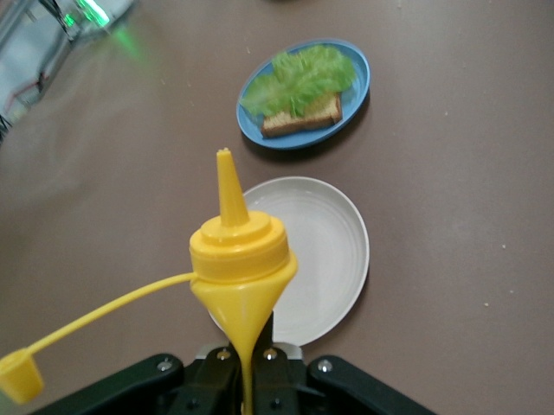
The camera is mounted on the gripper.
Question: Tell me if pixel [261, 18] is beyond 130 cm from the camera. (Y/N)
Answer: N

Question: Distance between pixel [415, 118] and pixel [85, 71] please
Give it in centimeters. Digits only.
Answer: 83.4

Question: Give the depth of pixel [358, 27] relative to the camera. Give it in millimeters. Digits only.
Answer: 535

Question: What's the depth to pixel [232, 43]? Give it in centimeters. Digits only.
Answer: 65.1

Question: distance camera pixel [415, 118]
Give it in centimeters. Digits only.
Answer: 41.4

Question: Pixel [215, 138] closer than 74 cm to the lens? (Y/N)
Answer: Y

